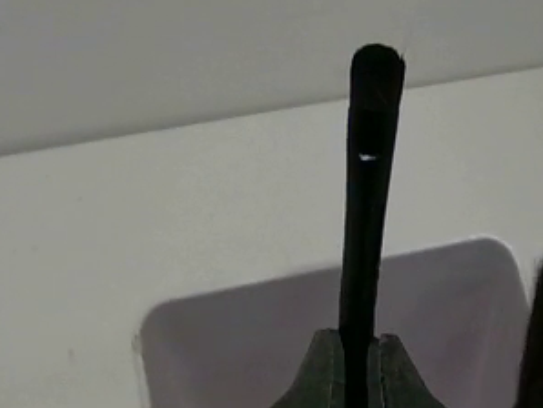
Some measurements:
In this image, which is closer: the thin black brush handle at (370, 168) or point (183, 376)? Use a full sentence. Comparing the thin black brush handle at (370, 168) with point (183, 376), the nearer to the camera is the thin black brush handle at (370, 168).
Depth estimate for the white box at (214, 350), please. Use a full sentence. Along the camera's viewing axis, the white box at (214, 350) is 18.6 cm out.
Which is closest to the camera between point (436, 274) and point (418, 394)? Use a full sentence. Of point (436, 274) and point (418, 394), the lower depth value goes to point (418, 394).
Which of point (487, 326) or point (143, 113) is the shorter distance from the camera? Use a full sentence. Looking at point (487, 326) and point (143, 113), what sits nearer the lens is point (487, 326).
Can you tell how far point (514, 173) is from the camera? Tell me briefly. The distance between the lens and point (514, 173) is 37.4 cm.
